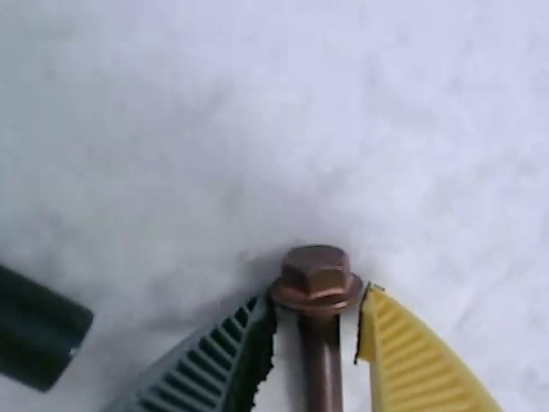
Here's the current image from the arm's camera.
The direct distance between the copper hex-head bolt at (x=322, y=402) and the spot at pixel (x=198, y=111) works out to 0.070 m.
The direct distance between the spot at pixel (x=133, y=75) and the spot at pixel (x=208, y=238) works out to 0.035 m.
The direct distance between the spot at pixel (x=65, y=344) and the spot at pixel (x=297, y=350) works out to 0.050 m.
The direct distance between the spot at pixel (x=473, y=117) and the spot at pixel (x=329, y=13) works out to 0.039 m.
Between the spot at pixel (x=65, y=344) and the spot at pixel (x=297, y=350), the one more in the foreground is the spot at pixel (x=65, y=344).
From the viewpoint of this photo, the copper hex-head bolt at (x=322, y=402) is 0.114 m away.
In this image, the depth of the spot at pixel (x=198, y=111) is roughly 0.100 m.
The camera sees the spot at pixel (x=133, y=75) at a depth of 0.097 m.
